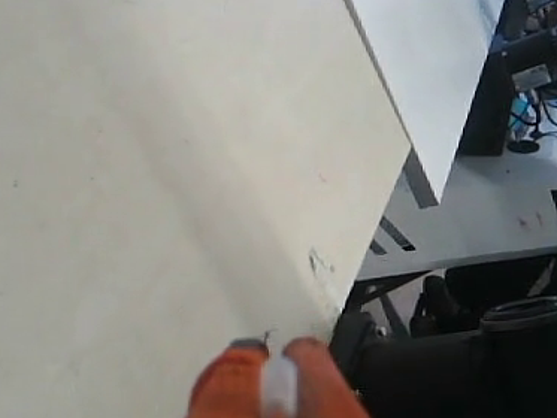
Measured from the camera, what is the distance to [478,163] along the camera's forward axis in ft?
5.724

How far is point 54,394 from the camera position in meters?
0.330

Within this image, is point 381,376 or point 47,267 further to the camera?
point 381,376

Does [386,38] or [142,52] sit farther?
[386,38]

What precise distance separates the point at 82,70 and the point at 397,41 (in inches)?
22.70

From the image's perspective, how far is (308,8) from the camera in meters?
0.697

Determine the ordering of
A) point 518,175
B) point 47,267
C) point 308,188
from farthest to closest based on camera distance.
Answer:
point 518,175 > point 308,188 > point 47,267

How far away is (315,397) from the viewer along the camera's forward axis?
9.6cm

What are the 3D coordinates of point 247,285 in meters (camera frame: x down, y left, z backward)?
(0.051, 0.021, -0.486)

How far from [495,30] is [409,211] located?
0.521 metres

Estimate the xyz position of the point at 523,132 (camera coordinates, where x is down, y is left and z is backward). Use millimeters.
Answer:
(-179, -570, -1723)

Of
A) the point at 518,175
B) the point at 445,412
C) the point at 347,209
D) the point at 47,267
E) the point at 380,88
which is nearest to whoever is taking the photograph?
the point at 47,267

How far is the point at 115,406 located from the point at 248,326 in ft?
0.432

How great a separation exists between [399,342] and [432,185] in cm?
37.6

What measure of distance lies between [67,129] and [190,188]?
9.8cm

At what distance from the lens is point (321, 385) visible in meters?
0.099

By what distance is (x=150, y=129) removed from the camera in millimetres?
440

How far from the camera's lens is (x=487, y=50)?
1365 mm

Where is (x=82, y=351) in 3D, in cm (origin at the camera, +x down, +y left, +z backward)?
(6.8, 9.3, -35.0)

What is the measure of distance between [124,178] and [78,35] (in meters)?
0.084

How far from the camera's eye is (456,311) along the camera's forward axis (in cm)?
204.9

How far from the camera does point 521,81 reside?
144.4 centimetres

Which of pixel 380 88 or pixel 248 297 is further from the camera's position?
pixel 380 88
